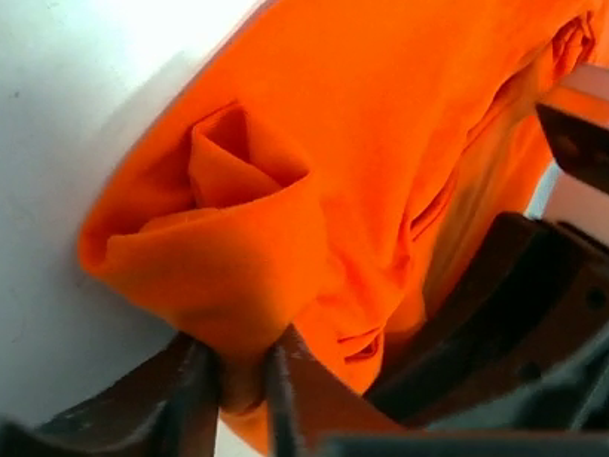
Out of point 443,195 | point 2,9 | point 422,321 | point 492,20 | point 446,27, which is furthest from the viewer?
point 422,321

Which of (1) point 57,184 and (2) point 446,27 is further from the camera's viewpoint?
(2) point 446,27

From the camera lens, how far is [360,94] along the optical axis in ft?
0.510

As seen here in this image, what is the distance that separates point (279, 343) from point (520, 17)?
0.526 ft

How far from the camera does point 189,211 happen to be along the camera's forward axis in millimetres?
120

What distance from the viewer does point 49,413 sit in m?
0.117

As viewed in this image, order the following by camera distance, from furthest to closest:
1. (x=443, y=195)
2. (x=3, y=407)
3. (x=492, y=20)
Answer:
(x=443, y=195)
(x=492, y=20)
(x=3, y=407)

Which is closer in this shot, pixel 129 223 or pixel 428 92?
pixel 129 223

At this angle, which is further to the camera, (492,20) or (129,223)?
(492,20)

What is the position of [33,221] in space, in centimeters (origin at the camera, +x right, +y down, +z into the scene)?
(-4.7, -0.1, 9.8)

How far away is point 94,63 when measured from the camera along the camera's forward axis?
9.6cm

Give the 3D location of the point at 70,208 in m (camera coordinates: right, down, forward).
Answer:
(-0.042, -0.004, 0.103)

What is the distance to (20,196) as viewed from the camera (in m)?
0.094

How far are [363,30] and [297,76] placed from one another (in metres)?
0.024

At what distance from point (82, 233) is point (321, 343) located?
0.080 metres

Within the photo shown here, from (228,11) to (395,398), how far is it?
15.9cm

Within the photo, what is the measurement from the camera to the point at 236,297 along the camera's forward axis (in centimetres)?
11.9

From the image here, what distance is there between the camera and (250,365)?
0.423 feet

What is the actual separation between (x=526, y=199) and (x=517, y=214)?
0.033 metres

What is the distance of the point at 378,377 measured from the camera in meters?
0.224

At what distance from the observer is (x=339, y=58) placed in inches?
5.73

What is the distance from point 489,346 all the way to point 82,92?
18.9cm

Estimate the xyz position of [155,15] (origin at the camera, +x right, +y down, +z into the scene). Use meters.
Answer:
(-0.026, -0.038, 0.102)
